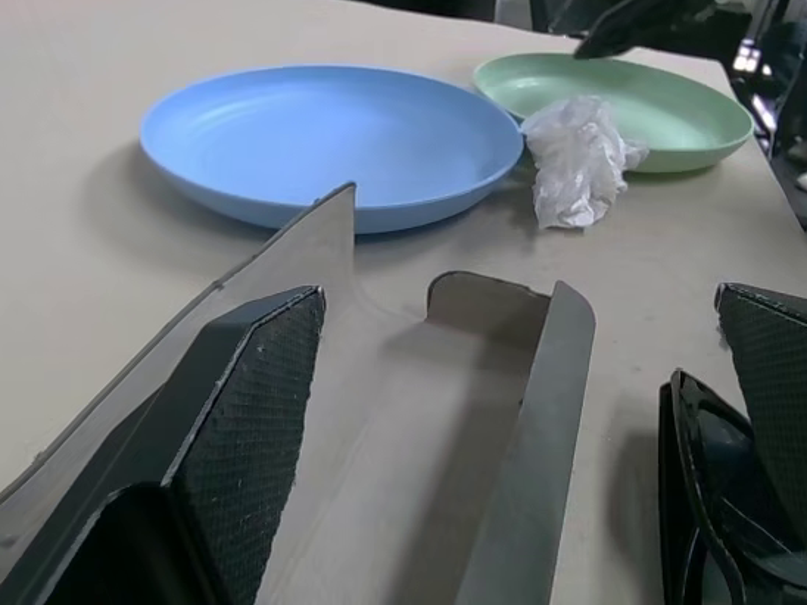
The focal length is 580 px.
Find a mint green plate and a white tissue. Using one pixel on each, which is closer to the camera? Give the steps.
Mint green plate: at (692, 127), depth ≈ 42.2 cm
White tissue: at (578, 147), depth ≈ 28.0 cm
Comparison: 28.0 < 42.2
Closer: white tissue
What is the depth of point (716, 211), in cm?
32.9
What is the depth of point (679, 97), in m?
0.44
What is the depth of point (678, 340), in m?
0.23
